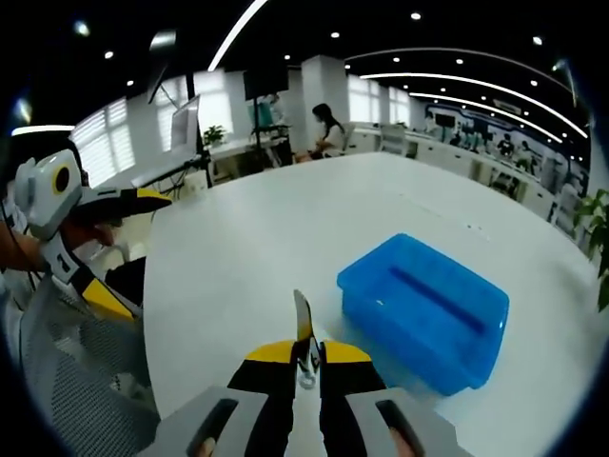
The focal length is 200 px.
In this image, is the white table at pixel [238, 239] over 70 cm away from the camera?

no

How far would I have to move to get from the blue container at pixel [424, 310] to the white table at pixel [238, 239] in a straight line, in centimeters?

My estimate is 31.0 cm.

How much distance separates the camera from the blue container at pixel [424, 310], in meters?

It's about 0.195 m away.

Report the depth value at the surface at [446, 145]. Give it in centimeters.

The surface at [446, 145] sits about 193.3 cm away.

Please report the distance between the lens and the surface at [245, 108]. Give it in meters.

It's about 3.383 m away.

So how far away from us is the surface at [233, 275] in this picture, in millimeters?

Roughly 269 mm from the viewpoint.

